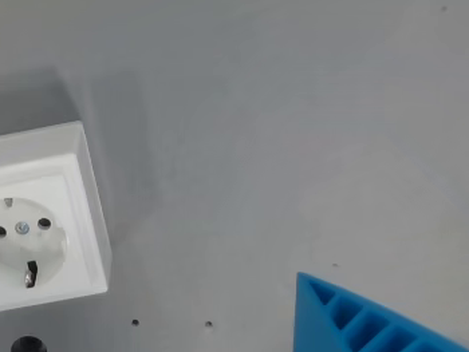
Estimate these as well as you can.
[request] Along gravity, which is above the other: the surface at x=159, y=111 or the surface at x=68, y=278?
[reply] surface at x=68, y=278
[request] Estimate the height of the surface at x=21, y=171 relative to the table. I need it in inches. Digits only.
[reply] 1.8
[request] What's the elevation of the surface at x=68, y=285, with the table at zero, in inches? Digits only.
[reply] 1.9
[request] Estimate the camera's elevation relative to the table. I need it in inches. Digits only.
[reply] 13.7
